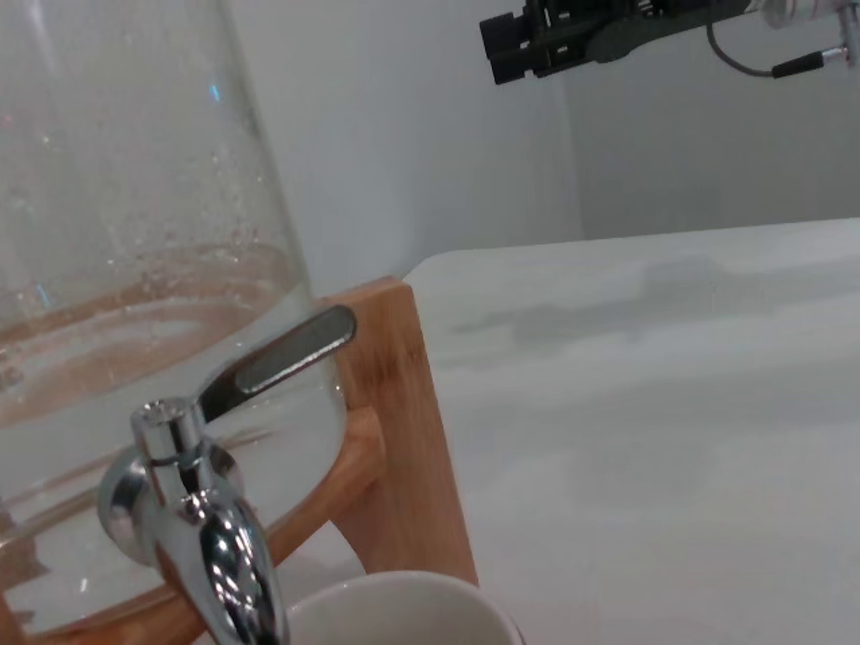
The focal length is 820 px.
the lever length estimate - 4.0 centimeters
